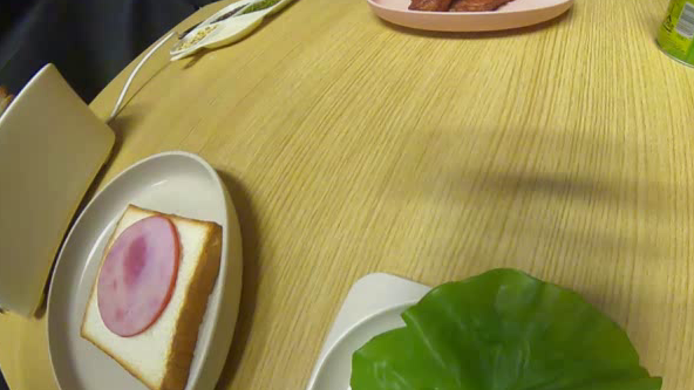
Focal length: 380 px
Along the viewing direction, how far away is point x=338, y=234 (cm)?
20.4 centimeters
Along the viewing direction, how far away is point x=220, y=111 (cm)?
32.7 centimeters
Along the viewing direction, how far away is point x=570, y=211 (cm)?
16.4 centimeters
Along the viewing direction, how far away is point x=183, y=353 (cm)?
17.6 centimeters
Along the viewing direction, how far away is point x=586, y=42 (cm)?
24.3 centimeters
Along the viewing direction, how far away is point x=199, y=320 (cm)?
18.9 centimeters
